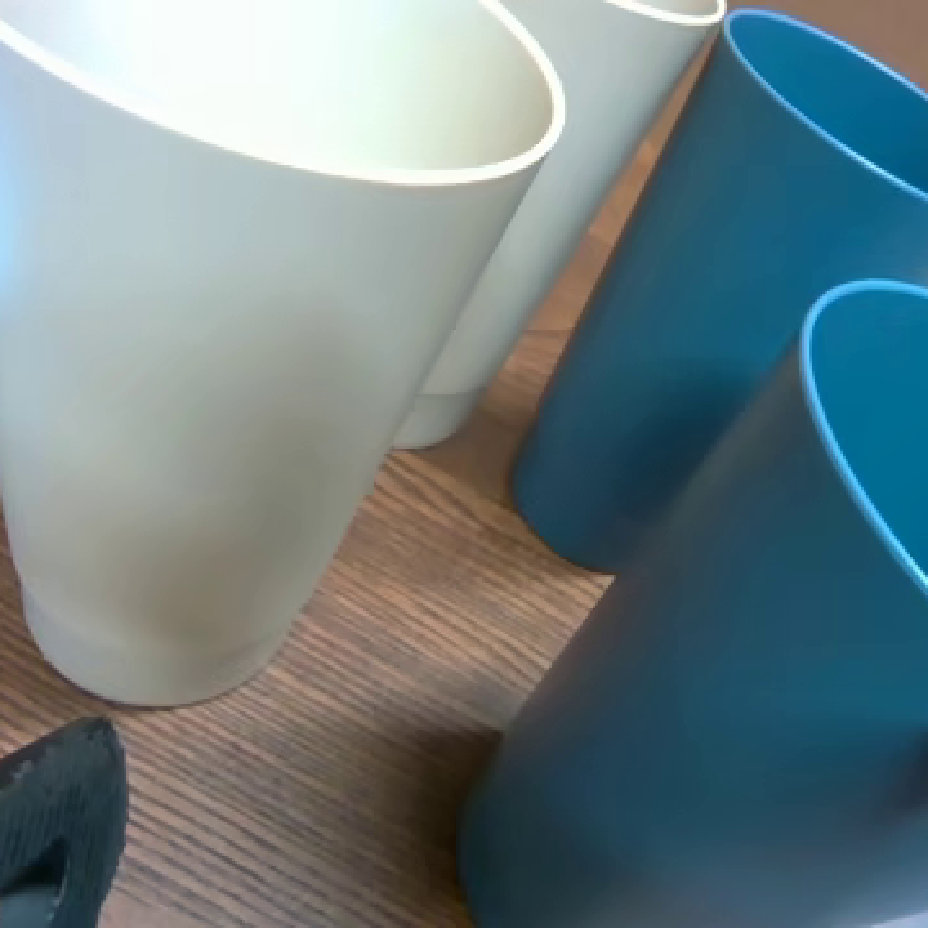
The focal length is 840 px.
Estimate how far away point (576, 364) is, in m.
0.27
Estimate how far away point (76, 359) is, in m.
0.12
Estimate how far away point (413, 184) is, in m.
0.10
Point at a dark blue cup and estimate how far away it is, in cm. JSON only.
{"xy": [828, 184], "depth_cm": 18.9}
